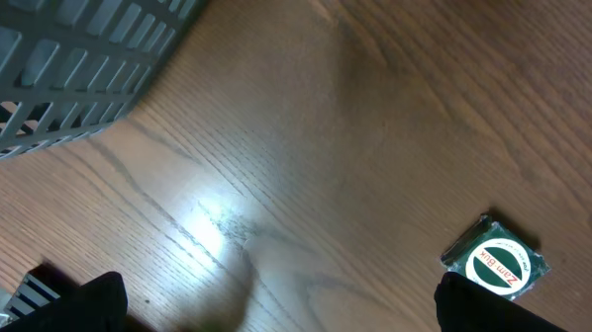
Looking at the gripper, is the green pack @ (x=489, y=256) off to its left or its right? -> Right.
If the gripper moves 20 centimetres in the direction it points, is it still short of the green pack @ (x=489, y=256), or not? Return a boolean. -> False
